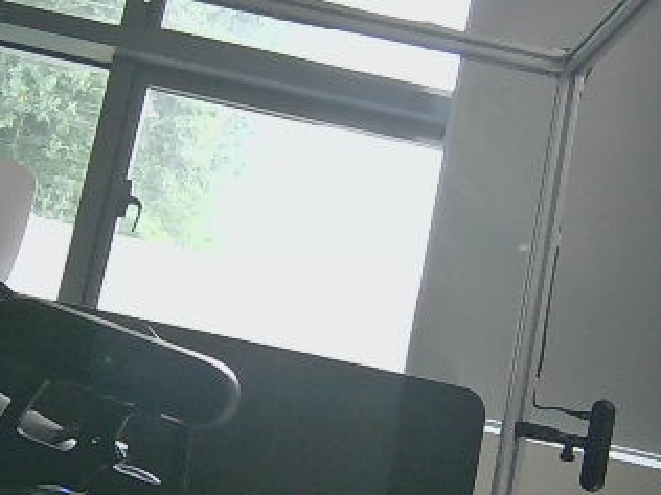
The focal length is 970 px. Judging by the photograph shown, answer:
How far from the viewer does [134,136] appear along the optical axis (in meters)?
2.857

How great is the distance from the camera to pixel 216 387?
0.378 meters

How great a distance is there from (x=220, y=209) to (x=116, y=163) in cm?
33.4

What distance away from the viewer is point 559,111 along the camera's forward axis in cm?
148.9

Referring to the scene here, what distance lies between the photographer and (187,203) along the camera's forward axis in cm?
284.8

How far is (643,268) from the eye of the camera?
8.825 feet

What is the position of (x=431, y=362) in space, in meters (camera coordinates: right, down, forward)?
(0.265, 0.303, 2.570)

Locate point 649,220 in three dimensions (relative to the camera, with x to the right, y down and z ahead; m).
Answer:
(0.863, -0.072, 2.716)

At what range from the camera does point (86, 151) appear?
2864 millimetres

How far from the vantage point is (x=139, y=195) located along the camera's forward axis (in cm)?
284.2

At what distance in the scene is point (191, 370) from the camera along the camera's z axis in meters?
0.377

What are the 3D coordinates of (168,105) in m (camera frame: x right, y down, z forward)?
(-0.483, -0.423, 2.889)

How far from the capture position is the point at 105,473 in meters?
0.386
